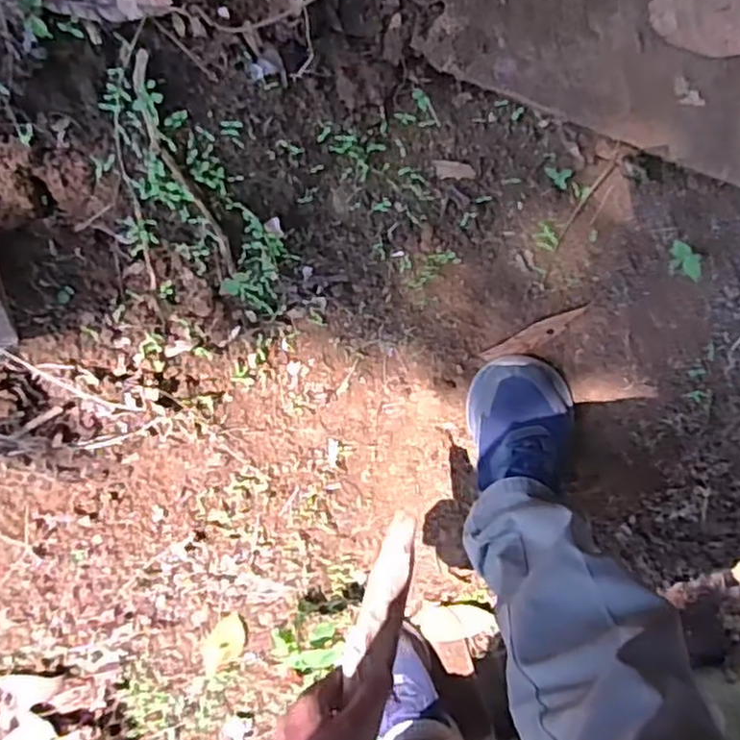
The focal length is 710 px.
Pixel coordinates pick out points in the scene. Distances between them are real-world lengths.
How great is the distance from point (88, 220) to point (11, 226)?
0.186 feet

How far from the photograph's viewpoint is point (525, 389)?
73.7 cm

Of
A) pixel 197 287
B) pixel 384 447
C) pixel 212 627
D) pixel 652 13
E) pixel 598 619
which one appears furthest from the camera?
pixel 212 627

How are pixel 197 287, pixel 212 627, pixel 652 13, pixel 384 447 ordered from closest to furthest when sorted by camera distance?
pixel 652 13 < pixel 197 287 < pixel 384 447 < pixel 212 627

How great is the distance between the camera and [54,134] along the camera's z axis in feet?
1.70

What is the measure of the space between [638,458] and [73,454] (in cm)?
64.6

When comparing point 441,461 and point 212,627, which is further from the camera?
point 212,627

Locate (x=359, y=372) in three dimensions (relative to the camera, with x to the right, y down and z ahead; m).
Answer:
(-0.008, 0.000, 0.758)

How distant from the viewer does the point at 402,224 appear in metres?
0.66

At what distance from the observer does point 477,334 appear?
29.63 inches

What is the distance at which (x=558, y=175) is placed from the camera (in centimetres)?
63.0

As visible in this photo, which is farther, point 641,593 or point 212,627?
point 212,627

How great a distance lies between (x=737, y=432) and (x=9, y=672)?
3.131 feet

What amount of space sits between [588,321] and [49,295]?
0.52m

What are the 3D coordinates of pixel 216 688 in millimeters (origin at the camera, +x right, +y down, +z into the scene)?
(-214, 451, 1052)

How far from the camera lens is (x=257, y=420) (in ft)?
2.50

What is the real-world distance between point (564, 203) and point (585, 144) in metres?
0.08

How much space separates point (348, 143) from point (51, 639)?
0.70 m

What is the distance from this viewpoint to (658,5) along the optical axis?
0.49 metres

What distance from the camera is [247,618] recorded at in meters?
0.95

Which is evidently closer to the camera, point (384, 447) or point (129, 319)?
point (129, 319)

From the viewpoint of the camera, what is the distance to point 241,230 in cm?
61.9

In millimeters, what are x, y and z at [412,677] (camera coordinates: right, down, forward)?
(63, 419, 998)
